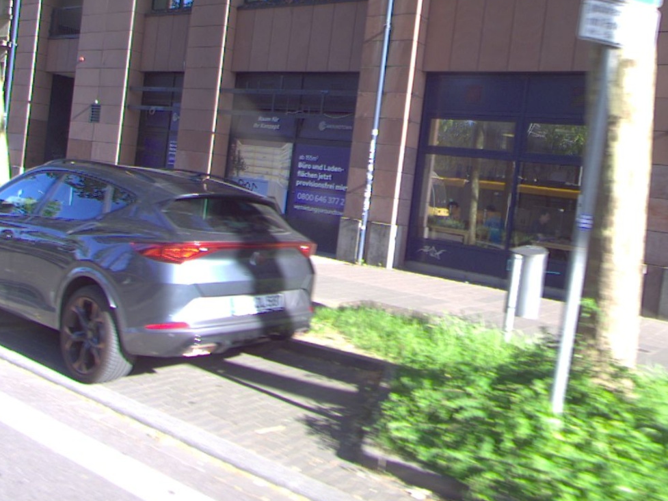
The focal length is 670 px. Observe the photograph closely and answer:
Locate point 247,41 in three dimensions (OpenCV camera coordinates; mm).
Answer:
(-2060, -4888, 16419)

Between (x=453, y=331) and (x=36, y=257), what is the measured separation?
376cm

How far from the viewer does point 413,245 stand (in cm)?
1359

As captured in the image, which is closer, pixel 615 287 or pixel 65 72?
pixel 615 287

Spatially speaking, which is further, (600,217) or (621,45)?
(600,217)

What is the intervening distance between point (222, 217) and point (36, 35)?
65.4ft

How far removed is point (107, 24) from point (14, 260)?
1555 centimetres

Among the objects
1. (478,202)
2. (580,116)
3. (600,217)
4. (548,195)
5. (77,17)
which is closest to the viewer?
(600,217)

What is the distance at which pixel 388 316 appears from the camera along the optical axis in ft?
23.8

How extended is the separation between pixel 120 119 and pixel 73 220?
14477 mm

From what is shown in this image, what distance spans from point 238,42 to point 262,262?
12.6m

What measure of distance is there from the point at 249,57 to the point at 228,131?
1835 millimetres

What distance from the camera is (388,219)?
13231 mm

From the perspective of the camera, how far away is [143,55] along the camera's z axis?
62.5 ft

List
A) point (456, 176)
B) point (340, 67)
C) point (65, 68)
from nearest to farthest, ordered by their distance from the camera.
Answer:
1. point (340, 67)
2. point (456, 176)
3. point (65, 68)

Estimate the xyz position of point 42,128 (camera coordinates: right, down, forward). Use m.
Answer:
(-9.28, -3.79, 22.53)

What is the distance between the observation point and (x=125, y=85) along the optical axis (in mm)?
18887

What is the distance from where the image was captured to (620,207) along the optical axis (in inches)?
158

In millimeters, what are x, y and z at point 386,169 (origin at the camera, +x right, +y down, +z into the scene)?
(1054, -1549, 13254)

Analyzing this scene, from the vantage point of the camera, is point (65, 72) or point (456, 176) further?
point (65, 72)

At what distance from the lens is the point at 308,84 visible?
1542 centimetres

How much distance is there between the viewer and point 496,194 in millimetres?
17482

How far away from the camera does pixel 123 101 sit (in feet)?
62.2
